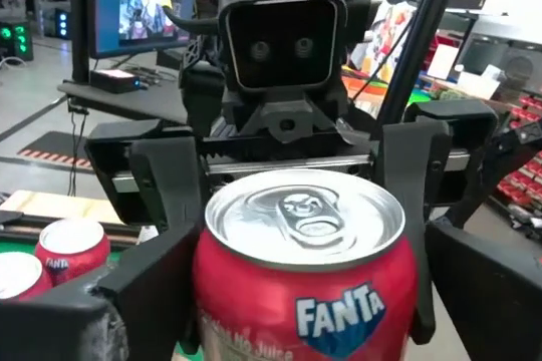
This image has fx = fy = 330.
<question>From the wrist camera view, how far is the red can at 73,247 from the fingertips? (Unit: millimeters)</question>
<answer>288</answer>
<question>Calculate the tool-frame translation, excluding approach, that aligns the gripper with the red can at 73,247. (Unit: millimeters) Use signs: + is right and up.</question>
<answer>[-206, -106]</answer>
